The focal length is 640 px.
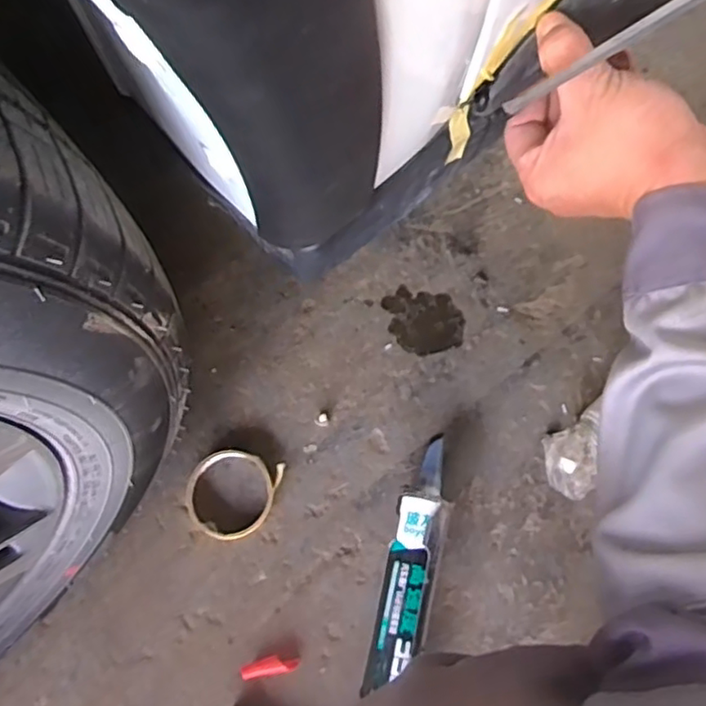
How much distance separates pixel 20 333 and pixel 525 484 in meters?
0.507

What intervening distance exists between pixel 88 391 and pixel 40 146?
11.0 cm

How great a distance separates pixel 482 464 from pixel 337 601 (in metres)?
0.190

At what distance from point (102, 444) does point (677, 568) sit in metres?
0.292

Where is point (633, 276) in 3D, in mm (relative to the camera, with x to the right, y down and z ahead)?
(141, -38, 319)

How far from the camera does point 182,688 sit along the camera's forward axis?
55.0 cm

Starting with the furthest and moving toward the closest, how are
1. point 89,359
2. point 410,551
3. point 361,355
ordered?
point 361,355, point 410,551, point 89,359

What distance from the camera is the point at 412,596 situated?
21.34 inches

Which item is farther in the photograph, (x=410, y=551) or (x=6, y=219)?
(x=410, y=551)

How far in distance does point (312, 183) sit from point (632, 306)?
17.6 centimetres

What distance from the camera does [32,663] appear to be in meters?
0.543

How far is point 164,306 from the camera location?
0.317 metres

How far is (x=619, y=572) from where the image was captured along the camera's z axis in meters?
0.293

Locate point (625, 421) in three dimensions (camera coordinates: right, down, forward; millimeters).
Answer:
(139, 35, 325)

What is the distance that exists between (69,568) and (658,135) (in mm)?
480

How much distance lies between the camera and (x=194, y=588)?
0.577 meters

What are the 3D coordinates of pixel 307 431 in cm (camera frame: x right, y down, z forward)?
(-4.5, 7.7, 63.0)

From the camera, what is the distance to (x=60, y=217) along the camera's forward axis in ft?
0.736

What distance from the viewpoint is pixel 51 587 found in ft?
1.580

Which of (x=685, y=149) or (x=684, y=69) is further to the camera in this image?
(x=684, y=69)

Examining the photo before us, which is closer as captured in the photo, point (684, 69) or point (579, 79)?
point (579, 79)

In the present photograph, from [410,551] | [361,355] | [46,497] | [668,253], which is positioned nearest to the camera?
[668,253]

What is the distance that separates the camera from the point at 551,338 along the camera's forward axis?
0.674 m
